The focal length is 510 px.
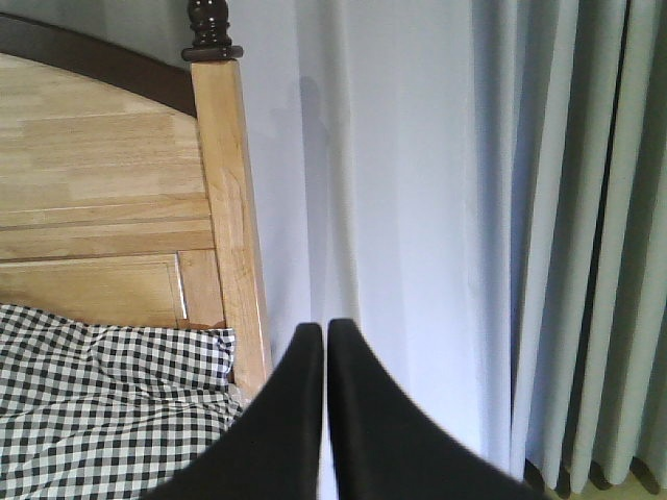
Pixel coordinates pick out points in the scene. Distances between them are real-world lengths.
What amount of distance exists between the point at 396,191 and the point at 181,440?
53.0 centimetres

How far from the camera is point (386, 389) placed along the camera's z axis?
88 mm

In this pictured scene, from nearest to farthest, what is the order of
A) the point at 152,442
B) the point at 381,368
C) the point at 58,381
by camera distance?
the point at 381,368, the point at 152,442, the point at 58,381

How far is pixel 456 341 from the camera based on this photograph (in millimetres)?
983

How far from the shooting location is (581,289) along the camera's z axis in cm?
106.5

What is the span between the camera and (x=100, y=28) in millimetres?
882

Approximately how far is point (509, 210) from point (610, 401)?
21.80 inches

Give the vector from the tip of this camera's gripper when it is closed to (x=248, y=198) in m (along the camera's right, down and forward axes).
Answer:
(-0.124, -0.079, 0.717)

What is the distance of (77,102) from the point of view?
2.620 ft

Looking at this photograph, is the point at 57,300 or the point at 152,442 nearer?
the point at 152,442

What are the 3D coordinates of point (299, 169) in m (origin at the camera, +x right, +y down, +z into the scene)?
(-0.046, -0.110, 0.961)

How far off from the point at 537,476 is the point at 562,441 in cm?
14.2

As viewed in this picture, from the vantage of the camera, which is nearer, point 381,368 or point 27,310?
point 381,368

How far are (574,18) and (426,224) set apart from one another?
439 millimetres

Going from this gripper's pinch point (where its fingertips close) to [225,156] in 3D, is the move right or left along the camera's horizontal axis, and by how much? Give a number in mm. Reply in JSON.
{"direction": "left", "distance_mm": 154}

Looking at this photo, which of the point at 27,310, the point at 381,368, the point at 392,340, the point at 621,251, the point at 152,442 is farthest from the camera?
the point at 621,251

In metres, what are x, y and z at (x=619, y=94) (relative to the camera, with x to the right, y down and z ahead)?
(0.533, -0.243, 0.947)

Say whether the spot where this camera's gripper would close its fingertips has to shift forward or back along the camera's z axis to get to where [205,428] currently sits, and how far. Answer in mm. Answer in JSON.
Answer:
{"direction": "forward", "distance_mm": 621}

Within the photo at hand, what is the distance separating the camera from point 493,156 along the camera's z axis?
0.989m

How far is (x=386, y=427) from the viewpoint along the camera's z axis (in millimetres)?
75

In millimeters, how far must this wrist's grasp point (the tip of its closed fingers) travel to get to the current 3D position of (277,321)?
898

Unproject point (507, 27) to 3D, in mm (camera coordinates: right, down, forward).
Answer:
(316, -349, 906)

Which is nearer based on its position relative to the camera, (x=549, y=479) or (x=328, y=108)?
(x=328, y=108)

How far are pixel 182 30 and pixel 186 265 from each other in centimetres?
39.7

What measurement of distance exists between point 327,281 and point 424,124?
33.9cm

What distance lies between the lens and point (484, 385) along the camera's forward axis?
1.132 meters

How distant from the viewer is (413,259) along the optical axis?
0.960m
